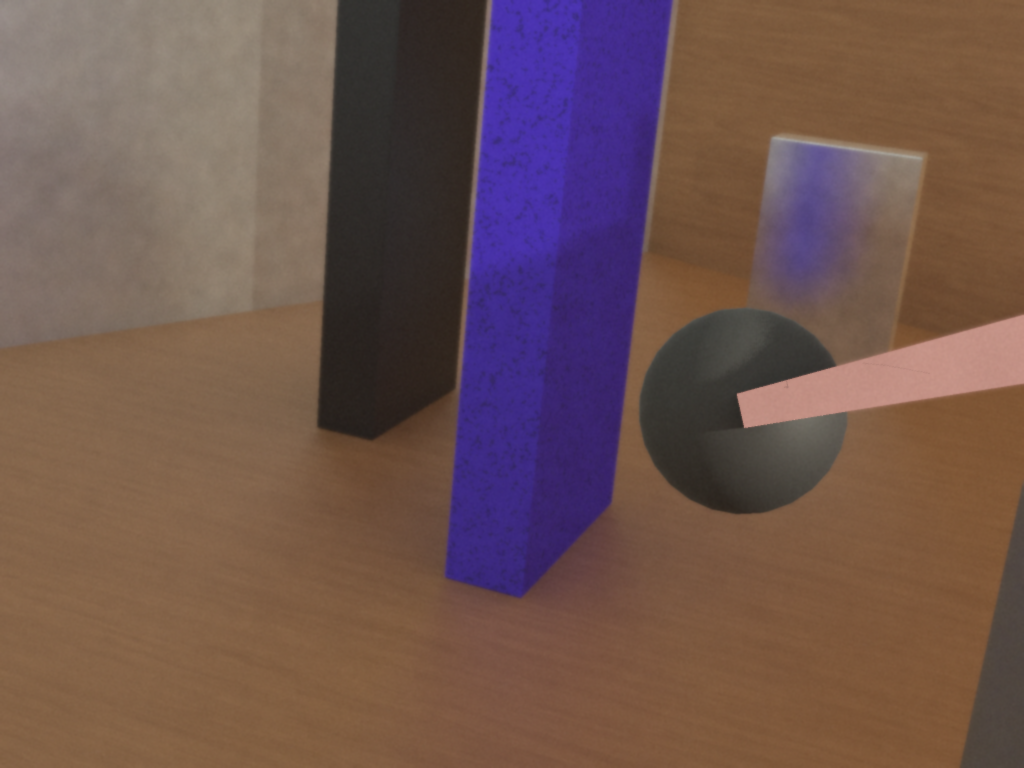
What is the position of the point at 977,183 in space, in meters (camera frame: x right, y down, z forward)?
(1.396, -0.601, 4.125)

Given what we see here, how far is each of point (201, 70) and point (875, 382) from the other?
345.4 centimetres

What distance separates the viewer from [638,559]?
252.2 cm

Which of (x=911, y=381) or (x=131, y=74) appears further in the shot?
(x=131, y=74)

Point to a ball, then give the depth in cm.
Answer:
(710,415), 29.4 cm

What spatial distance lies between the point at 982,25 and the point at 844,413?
4.093 metres

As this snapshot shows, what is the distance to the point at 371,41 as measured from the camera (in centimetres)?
272.7

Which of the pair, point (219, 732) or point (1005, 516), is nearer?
point (219, 732)

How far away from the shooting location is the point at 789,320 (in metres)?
0.307

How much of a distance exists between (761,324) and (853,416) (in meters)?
3.234

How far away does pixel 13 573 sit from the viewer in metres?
2.254

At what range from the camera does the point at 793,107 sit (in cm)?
452.9

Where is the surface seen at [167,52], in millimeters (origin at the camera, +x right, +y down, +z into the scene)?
(-861, -828, 3436)

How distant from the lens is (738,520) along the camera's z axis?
273.7 centimetres

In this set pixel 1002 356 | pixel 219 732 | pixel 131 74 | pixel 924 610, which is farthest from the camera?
pixel 131 74

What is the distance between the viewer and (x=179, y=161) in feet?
11.644

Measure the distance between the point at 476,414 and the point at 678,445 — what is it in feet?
6.468

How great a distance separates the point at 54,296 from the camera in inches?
134.05
